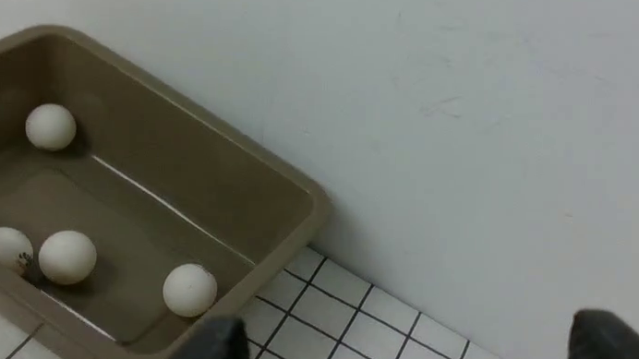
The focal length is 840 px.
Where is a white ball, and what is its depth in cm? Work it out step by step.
Position in the image: (67, 256)
Edges: (67, 231), (67, 284)
Span in pixels = 284 − 231 = 53 px
Real span ≈ 4.0 cm
Distance = focal length × real span / span in pixels = 840 × 4.0 / 53 = 63.4 cm
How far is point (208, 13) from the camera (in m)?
0.657
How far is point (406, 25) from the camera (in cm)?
58.7
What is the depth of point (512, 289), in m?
0.668
